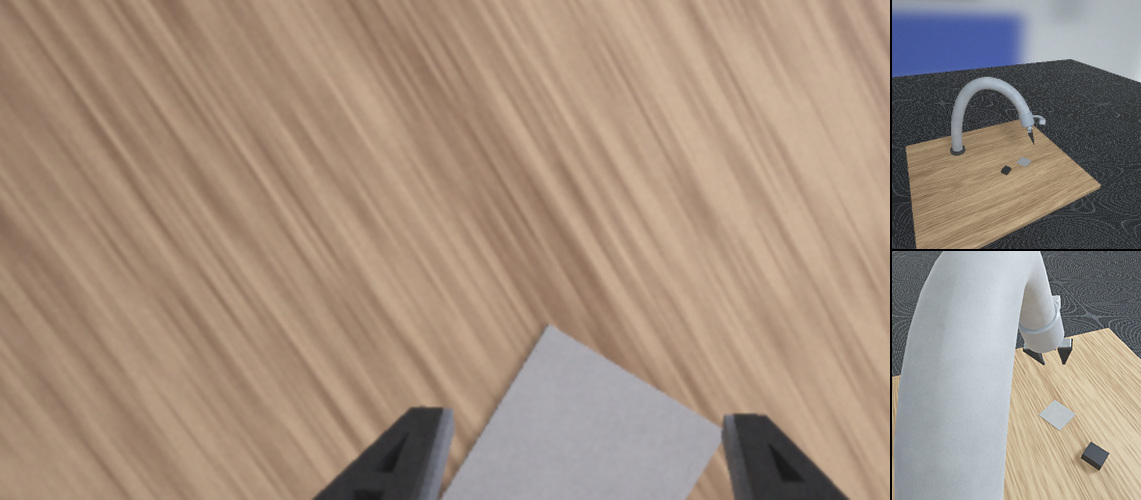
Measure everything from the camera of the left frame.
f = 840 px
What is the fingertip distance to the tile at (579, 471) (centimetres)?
I estimate 13 centimetres.
